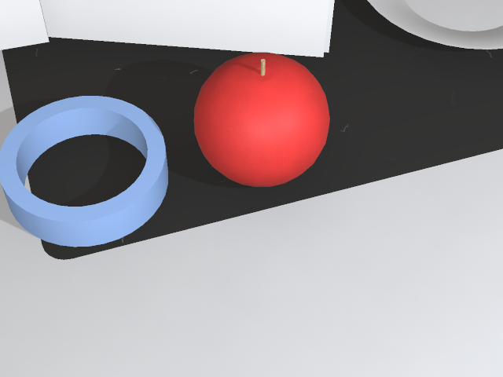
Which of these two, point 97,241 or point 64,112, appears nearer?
point 97,241

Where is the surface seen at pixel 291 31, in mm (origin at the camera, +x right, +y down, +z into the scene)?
(27, -106, 561)

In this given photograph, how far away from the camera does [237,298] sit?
0.456m

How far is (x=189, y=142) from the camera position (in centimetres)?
52.6

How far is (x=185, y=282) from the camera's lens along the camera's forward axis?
462 millimetres

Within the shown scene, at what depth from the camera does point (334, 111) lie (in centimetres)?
54.5

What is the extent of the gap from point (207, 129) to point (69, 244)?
103 mm

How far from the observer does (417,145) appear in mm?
527

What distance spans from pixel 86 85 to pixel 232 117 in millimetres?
147

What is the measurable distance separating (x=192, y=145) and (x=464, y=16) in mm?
225

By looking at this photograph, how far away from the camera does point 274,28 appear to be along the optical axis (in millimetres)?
561

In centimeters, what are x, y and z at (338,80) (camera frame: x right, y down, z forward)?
(5.8, -7.3, 56.2)

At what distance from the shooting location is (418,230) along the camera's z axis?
1.594 feet

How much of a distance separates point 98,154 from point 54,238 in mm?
70

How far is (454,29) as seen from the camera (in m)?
0.590

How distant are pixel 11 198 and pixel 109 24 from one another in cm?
16.2

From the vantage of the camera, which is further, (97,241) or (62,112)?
(62,112)

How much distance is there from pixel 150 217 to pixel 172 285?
4.9cm

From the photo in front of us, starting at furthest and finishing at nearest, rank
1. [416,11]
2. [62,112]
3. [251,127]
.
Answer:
[416,11], [62,112], [251,127]

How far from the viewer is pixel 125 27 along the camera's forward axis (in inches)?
22.57

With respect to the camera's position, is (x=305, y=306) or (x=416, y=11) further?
(x=416, y=11)

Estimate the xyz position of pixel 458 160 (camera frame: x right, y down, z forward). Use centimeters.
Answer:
(12.9, -1.7, 51.9)

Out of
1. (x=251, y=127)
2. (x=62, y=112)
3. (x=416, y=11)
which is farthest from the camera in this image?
(x=416, y=11)
